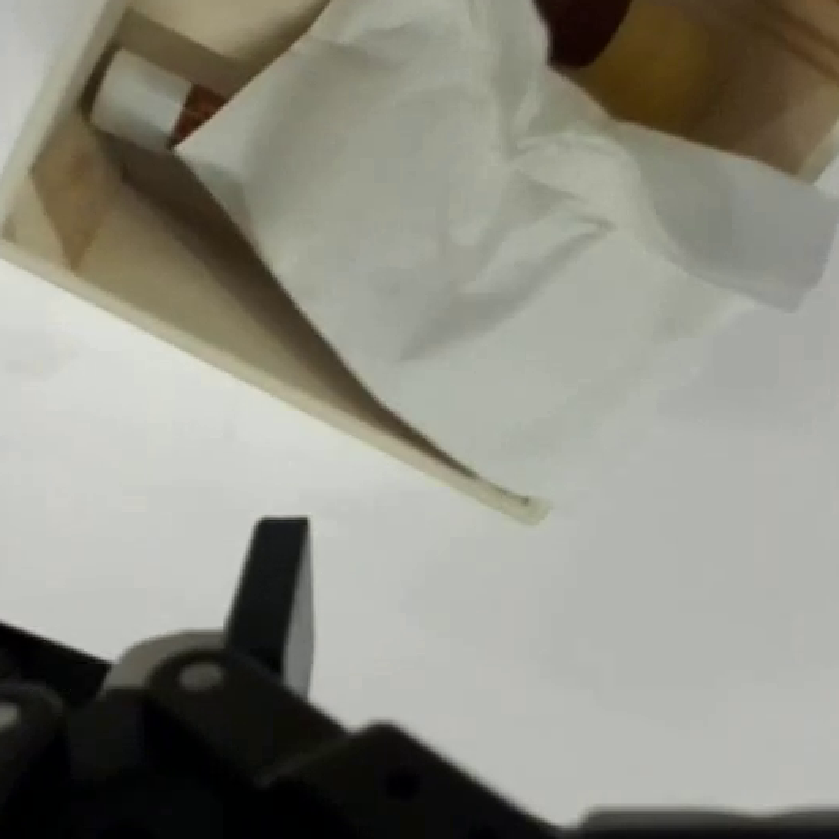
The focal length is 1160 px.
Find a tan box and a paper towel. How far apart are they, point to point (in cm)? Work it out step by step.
Tan box: pixel (108, 221), depth ≈ 24.9 cm
Paper towel: pixel (515, 245), depth ≈ 23.1 cm
Gap across the image ≈ 8.6 cm
Depth gap = 24.9 − 23.1 = 1.8 cm
Straight-line distance = √(gap across the image² + depth gap²) = √(8.6² + 1.8²) = 8.8 cm
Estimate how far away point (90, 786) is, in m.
0.110
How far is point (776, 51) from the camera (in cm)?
24.9
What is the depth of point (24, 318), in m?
0.295
